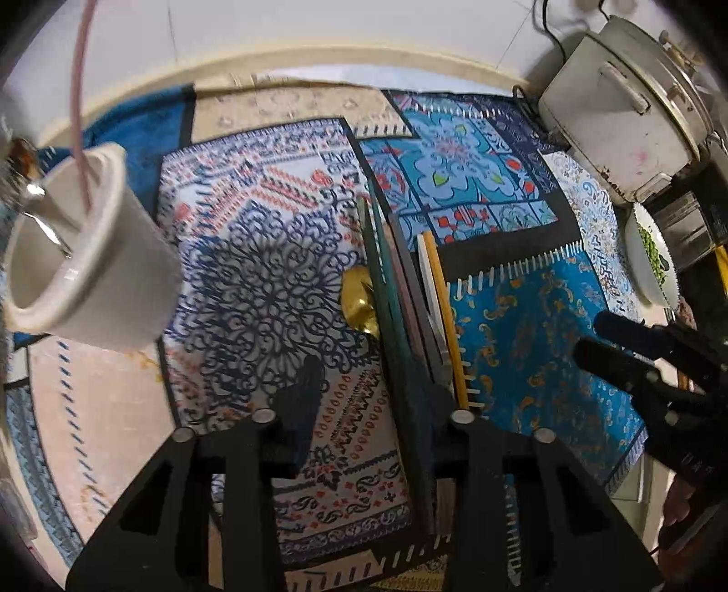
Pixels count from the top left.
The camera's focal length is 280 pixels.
Relative to the camera, the spot at [443, 216] sits at a depth of 209 millimeters.
The distance separating the spot at [468, 121] and the spot at [553, 283] is roughly 212 millimeters.
Of the spot at [468, 121] and the spot at [235, 170], the one in front from the camera's view is the spot at [235, 170].
The estimated depth of the spot at [553, 283] from the camera is 214 millimeters.
The estimated depth of the spot at [405, 419] from the camera is 142 millimeters.
In the real scene, the spot at [405, 419] and the spot at [443, 216] are separated by 152 millimeters, point to point.
